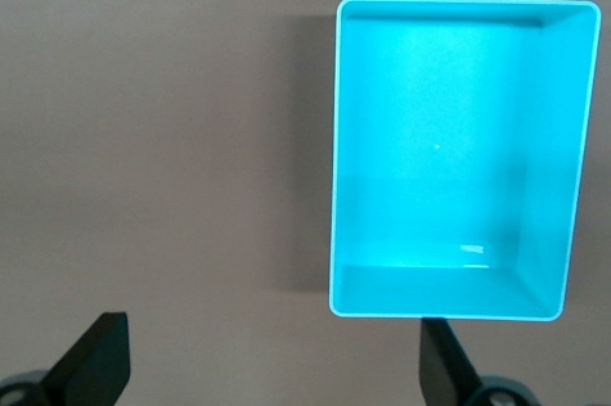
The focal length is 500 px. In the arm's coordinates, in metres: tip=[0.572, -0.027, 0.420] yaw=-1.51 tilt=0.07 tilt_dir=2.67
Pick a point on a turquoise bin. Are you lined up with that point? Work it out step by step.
Turquoise bin: pixel (552, 158)
Going straight down, the gripper lands at: (311, 133)
Error right in the picture ≈ 0.255 m
Error up in the picture ≈ -0.022 m
Picture right, in the arm's axes = (cos(yaw), sin(yaw)) = (cos(-1.51), sin(-1.51)) = (0.061, -0.998)
Picture up, in the arm's axes = (-sin(yaw), cos(yaw)) = (0.998, 0.061)
Move = error right × picture right + error up × picture up = 0.255 × (0.061, -0.998) + (-0.022) × (0.998, 0.061) = (-0.006, -0.256) m
Goal = tip + move = (0.572, -0.027) + (-0.006, -0.256) = (0.566, -0.283) m
Distance to move = √((-0.006)² + (-0.256)²) = 0.256 m
Lined up (within 0.02 m)? 0.256 ≥ 0.02, so no
